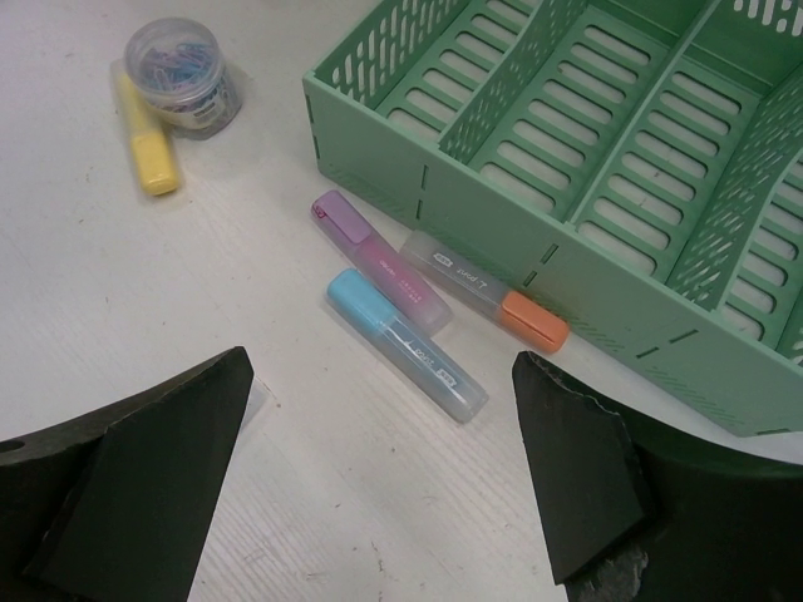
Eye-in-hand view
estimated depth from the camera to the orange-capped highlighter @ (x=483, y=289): 308 mm
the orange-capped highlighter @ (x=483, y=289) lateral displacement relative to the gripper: right: 57 mm
